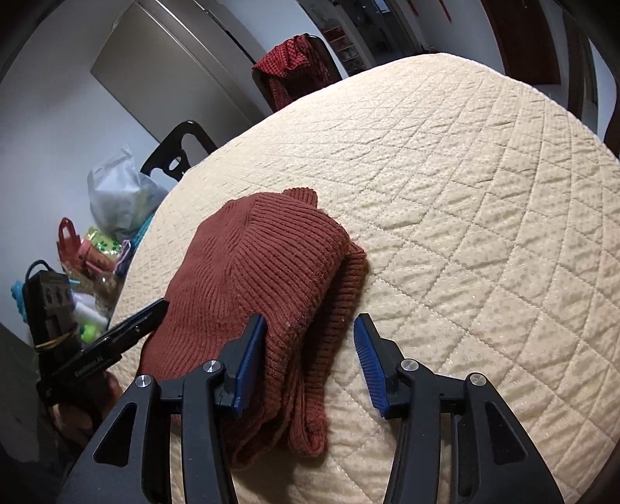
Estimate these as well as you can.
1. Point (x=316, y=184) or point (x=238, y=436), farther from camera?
Point (x=316, y=184).
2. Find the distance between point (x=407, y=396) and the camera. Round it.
6 centimeters.
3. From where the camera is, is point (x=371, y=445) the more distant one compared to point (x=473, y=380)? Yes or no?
Yes.
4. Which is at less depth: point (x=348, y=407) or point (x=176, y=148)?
Point (x=348, y=407).
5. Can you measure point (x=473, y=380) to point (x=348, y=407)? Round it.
7 centimeters.
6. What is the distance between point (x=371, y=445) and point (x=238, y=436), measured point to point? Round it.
6 centimeters.
